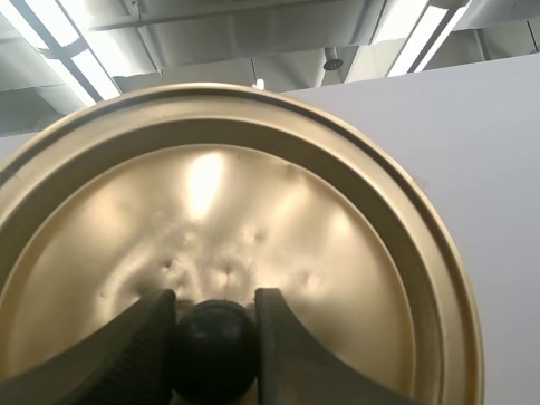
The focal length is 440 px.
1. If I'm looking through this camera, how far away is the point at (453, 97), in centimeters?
Estimated at 46.4 centimeters.
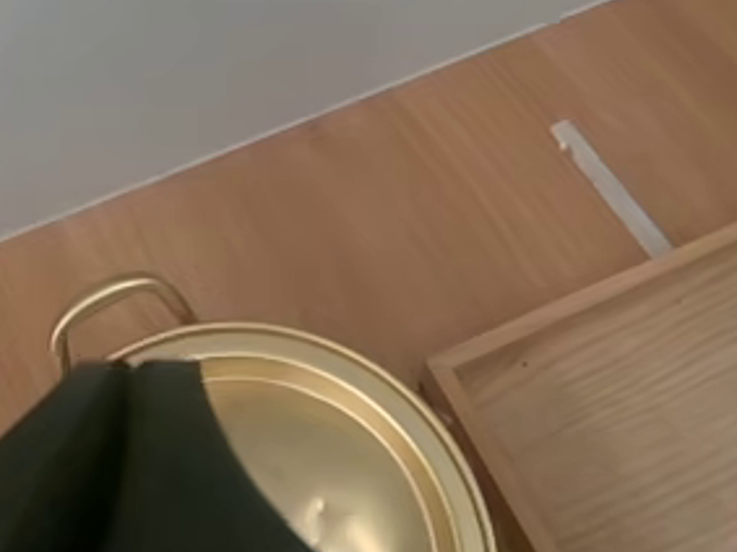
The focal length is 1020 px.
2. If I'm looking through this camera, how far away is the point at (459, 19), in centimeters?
Estimated at 50.1 centimeters.
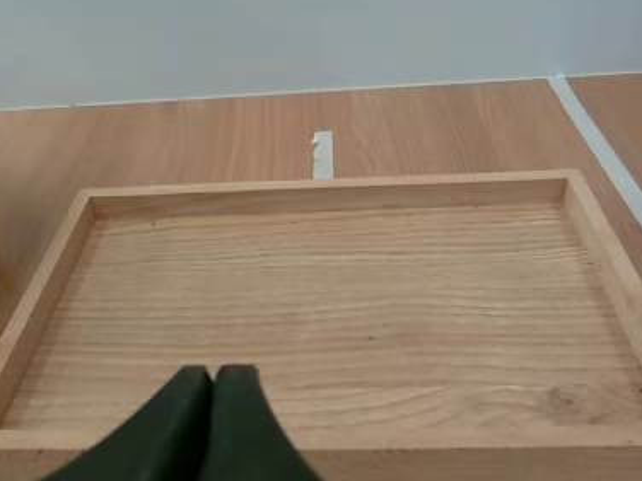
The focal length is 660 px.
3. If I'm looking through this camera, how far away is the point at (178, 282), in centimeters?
Estimated at 31.0 centimeters.
